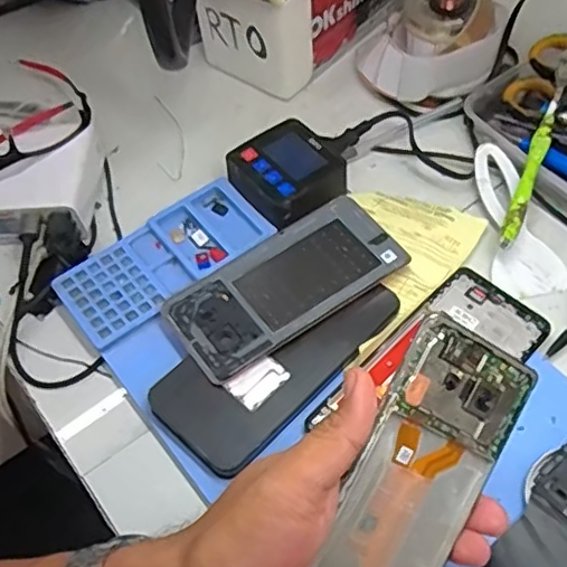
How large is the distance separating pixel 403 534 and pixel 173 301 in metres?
0.216

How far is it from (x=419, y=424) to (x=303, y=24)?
0.370 metres

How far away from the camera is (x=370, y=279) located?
1.457ft

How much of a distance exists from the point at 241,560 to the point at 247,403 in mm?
152

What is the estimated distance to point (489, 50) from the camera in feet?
1.787

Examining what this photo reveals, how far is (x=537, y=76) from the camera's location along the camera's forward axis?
0.533 meters

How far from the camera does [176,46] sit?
451mm

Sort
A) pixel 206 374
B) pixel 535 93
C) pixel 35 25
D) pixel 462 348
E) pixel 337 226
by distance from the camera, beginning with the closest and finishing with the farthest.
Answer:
pixel 462 348, pixel 206 374, pixel 337 226, pixel 535 93, pixel 35 25

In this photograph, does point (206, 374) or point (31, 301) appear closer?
point (206, 374)

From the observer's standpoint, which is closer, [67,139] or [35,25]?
[67,139]

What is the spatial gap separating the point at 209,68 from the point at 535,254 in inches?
13.26

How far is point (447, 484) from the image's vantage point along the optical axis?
12.15 inches

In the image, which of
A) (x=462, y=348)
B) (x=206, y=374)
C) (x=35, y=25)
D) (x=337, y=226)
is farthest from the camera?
(x=35, y=25)

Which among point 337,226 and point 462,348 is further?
point 337,226

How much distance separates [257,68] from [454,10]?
0.165 meters

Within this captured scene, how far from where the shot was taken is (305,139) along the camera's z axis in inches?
19.52

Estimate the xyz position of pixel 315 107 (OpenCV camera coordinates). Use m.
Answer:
(0.028, -0.151, 0.584)

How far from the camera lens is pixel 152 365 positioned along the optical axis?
0.426 meters

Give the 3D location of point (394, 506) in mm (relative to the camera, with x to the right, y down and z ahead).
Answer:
(51, 103, 299)

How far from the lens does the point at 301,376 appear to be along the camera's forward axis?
40.9cm

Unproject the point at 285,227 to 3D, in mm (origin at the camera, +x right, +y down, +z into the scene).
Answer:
(2, -39, 470)

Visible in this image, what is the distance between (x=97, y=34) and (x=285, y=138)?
0.315 metres

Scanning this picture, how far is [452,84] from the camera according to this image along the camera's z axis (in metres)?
0.548
